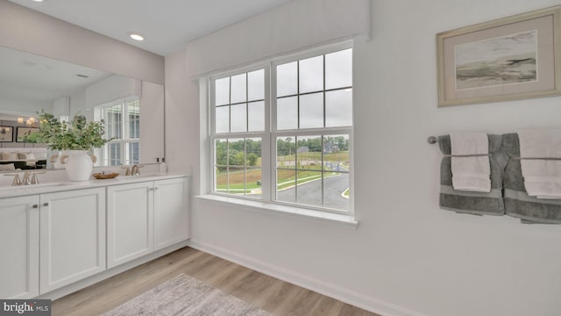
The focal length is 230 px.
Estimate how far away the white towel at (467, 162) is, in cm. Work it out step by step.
Edge pixels: (469, 132), (471, 191)
True span ≈ 35.4 cm
Span in pixels = sqrt((471 - 469)^2 + (191 - 132)^2) = 59 px
Depth = focal length * true span / span in pixels = 230 * 35.4 / 59 = 138.0 cm
